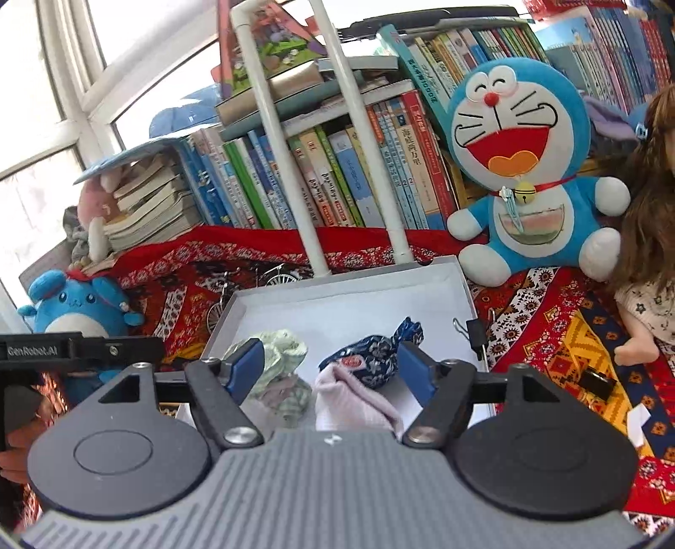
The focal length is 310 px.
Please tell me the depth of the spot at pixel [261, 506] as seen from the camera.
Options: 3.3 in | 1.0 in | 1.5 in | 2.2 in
1.5 in
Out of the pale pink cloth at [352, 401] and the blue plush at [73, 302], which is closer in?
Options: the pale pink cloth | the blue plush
the pale pink cloth
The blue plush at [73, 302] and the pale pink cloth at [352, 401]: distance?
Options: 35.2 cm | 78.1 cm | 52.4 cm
52.4 cm
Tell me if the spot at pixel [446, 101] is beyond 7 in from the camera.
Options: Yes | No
Yes
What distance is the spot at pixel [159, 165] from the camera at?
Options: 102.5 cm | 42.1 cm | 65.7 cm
42.1 cm
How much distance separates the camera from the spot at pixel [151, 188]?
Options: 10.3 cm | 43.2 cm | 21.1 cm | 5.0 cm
43.2 cm
